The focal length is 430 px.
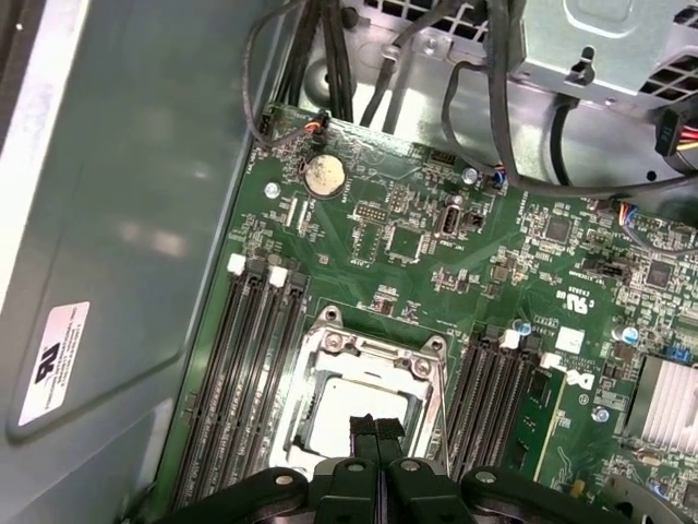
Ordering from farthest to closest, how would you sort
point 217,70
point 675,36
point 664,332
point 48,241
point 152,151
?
point 664,332 > point 675,36 > point 217,70 > point 152,151 > point 48,241

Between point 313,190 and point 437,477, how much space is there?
14.7 cm

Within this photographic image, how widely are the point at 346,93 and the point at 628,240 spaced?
0.167m

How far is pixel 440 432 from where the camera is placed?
21.9 cm

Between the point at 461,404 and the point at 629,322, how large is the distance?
0.097m

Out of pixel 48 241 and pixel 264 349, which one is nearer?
pixel 48 241

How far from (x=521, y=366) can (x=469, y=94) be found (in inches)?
5.78

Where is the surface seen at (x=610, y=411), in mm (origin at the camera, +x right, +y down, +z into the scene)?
(136, 74, 222)

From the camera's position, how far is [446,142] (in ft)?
0.765

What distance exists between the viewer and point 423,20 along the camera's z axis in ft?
0.706

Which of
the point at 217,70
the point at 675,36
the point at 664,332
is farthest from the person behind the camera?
the point at 664,332

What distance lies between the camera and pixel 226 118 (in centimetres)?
18.2

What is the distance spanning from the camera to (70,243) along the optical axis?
10.2 cm

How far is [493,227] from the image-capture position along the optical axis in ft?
0.726

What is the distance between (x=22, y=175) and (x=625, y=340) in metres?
0.245

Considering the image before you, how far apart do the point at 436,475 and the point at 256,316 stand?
5.23 inches

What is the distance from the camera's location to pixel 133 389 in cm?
16.4

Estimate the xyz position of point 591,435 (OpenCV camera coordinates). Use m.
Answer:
(0.126, 0.087, 0.222)

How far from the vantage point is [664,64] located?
202 millimetres

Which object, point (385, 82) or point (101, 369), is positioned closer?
point (101, 369)

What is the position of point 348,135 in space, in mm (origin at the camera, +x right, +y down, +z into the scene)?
(0, -67, 220)

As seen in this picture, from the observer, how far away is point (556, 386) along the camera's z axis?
0.627ft
